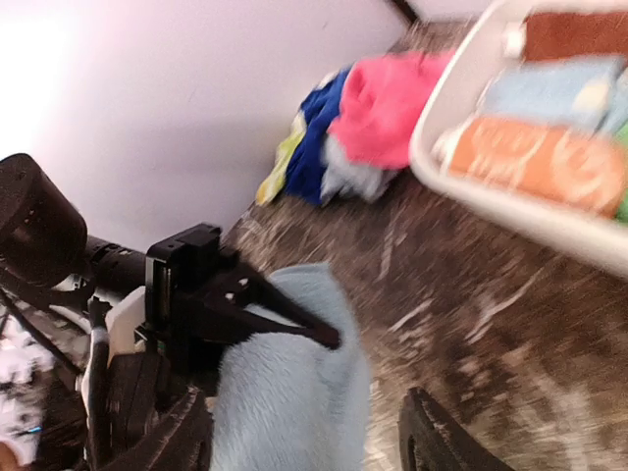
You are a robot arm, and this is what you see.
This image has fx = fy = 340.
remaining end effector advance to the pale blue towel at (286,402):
2 centimeters
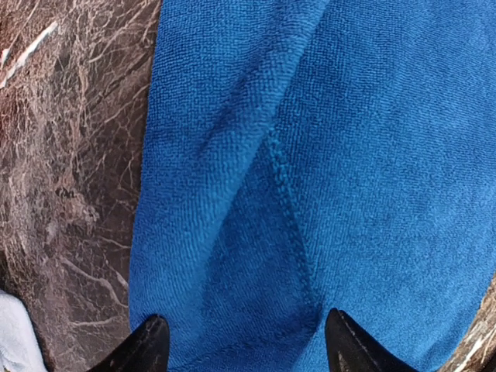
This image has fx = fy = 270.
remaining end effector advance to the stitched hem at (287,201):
2 centimeters
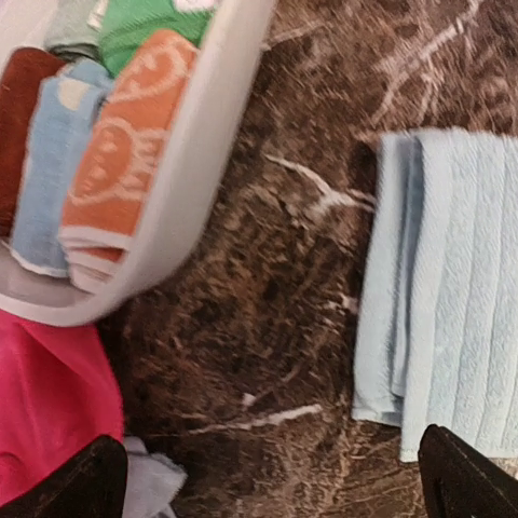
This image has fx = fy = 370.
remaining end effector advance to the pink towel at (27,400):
6 centimeters
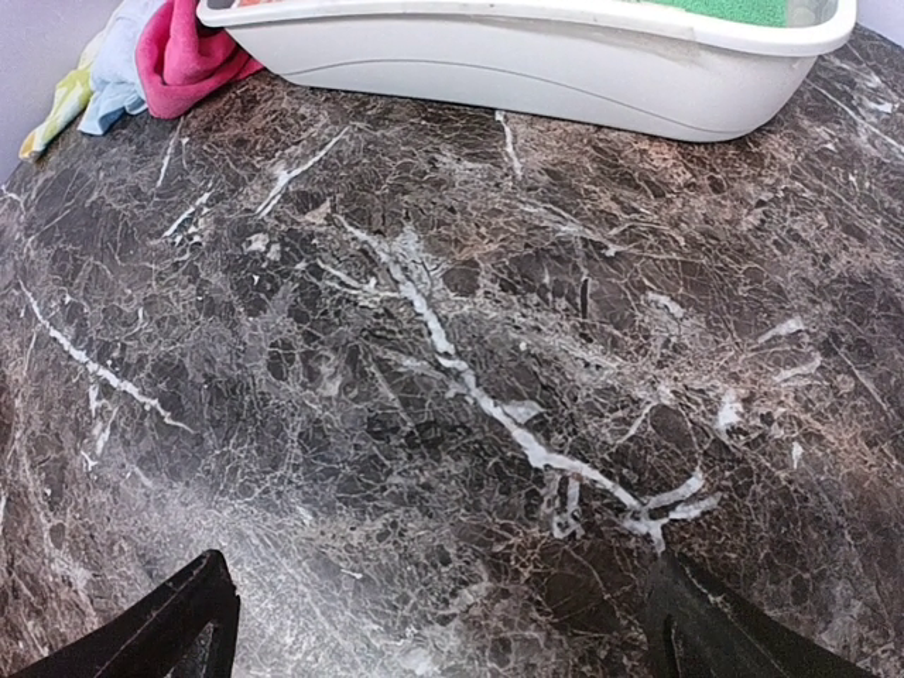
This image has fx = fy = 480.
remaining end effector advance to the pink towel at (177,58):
25 centimeters
